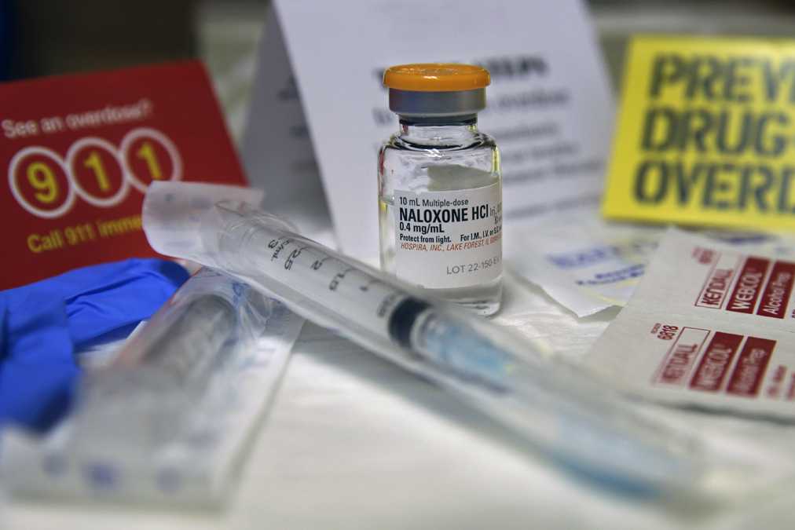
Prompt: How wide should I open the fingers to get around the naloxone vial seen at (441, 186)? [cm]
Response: 2.5 cm.

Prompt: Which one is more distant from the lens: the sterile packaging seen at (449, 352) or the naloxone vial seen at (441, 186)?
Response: The naloxone vial.

